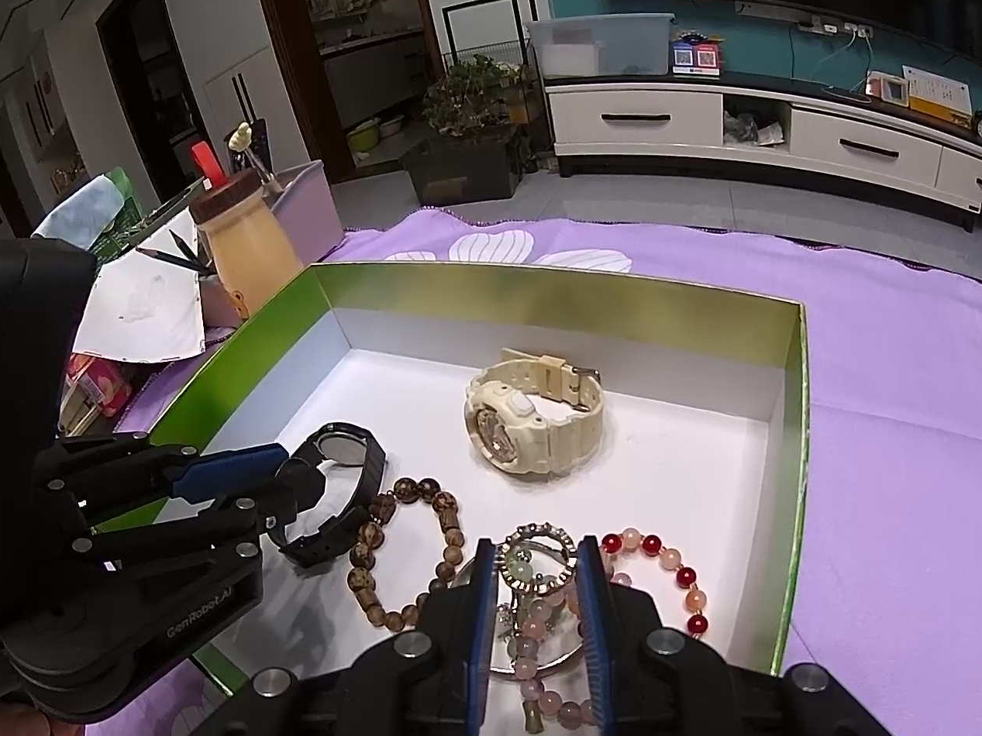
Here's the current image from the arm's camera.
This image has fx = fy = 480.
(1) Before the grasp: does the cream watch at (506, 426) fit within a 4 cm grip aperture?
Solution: no
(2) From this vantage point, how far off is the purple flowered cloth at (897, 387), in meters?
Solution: Roughly 0.222 m.
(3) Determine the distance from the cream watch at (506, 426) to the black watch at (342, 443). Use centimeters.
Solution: approx 9.1 cm
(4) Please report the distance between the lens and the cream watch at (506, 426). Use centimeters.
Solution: That's 19.6 cm.
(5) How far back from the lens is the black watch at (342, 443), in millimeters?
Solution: That's 226 mm.
